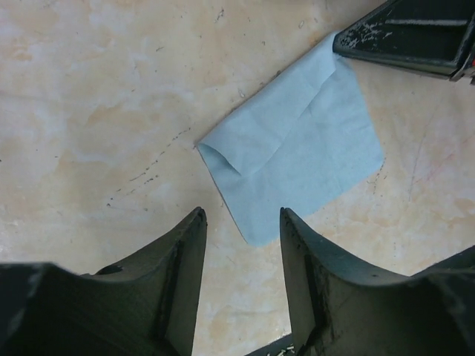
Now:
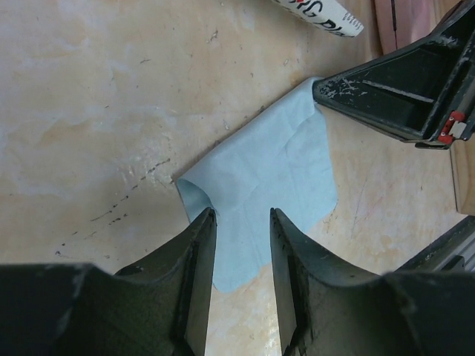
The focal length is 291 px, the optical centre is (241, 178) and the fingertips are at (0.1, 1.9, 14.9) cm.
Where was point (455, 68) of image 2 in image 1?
out of view
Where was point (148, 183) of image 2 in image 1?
[174, 149]
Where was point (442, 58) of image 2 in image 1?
out of view
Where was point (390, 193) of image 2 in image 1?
[464, 149]
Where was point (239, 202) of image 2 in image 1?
[261, 163]
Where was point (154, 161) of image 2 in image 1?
[176, 130]
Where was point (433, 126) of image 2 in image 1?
[468, 51]
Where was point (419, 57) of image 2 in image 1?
out of view
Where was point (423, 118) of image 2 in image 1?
[457, 45]
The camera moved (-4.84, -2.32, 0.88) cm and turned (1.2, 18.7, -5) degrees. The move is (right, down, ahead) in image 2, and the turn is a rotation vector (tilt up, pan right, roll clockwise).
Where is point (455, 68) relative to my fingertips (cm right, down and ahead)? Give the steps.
In image 1: out of view, so can't triangulate
Depth by eye ≈ 17.7 cm
Right of the camera ≈ 13.2 cm
Down from the camera ≈ -6.8 cm
Offset = (right, down, depth) - fingertips = (13.2, -6.8, 17.7) - (0.1, 1.9, 14.9) = (13.1, -8.7, 2.8) cm
Would the fingertips close on that exact spot? no
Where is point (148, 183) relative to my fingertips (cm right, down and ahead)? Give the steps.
In image 1: (174, 149)
Lens distortion: small
Corrected for the turn = (174, 149) rotated by (-1.2, -18.7, 5) degrees = (65, 140)
Shift in x = 65 - 148 = -83 px
Pixels from centre = 65 - 241 = -176 px
Depth = (focal length · move right - pixels from centre · move ahead) / shift = (291 · (-4.84) - (-176) · 0.88) / (-83) = (-1408.44 - (-154.88)) / (-83) = -1253.56 / (-83) = 15.1 cm
Right of the camera = (x - centre x) · depth / focal length = (148 - 241) · 15.1 / 291 = -4.8 cm
Down from the camera = (y - centre y) · depth / focal length = (183 - 178) · 15.1 / 291 = 0.3 cm
Offset = (right, down, depth) - fingertips = (-4.8, 0.3, 15.1) - (0.1, 1.9, 14.9) = (-4.9, -1.6, 0.2) cm
Would the fingertips close on that exact spot? maybe
